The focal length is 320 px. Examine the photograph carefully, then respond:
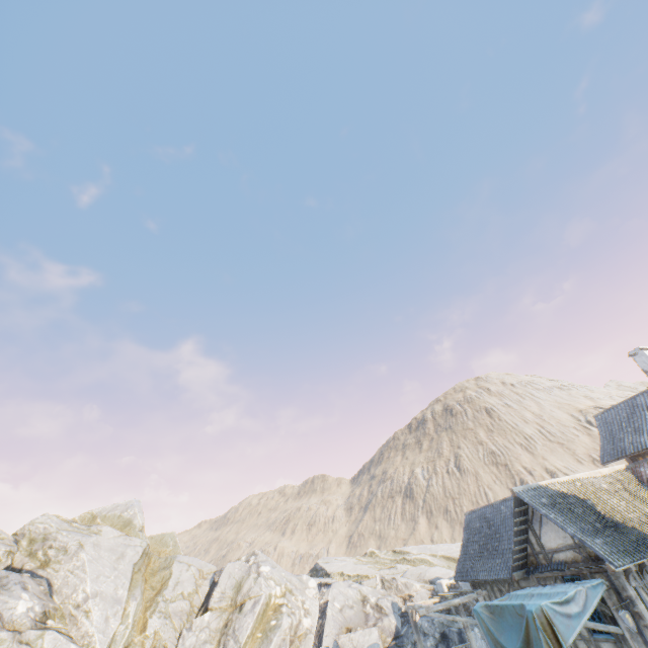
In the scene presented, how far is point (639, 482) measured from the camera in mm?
15562

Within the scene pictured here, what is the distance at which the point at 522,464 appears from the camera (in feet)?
222

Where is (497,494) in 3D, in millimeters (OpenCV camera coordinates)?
(34267, 33667, 63938)

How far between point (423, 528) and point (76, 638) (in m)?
66.2

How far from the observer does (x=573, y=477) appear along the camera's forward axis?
15445mm

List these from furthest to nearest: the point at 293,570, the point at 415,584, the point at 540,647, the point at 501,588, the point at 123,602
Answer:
the point at 293,570, the point at 415,584, the point at 123,602, the point at 501,588, the point at 540,647

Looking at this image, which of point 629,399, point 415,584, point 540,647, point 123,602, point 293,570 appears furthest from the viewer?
point 293,570

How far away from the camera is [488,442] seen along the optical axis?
7856 centimetres

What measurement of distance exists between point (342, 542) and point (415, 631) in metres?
73.4

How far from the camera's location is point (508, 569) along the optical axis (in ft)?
49.8

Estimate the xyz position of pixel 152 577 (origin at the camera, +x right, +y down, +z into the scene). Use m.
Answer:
(-11.26, 16.63, 21.25)

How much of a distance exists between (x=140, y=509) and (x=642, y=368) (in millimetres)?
35746

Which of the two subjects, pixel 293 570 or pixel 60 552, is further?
pixel 293 570

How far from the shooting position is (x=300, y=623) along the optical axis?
19125 millimetres

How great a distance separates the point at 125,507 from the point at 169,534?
21.2 feet

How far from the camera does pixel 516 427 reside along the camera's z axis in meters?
79.4

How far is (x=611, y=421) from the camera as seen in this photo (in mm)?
21375

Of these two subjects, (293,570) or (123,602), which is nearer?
(123,602)

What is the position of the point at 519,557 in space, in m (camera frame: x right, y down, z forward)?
(8.66, 10.32, 14.33)

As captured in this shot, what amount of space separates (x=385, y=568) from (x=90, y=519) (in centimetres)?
2536

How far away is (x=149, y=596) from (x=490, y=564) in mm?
19939

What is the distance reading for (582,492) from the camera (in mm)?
14492

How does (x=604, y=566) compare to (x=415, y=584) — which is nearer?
(x=604, y=566)
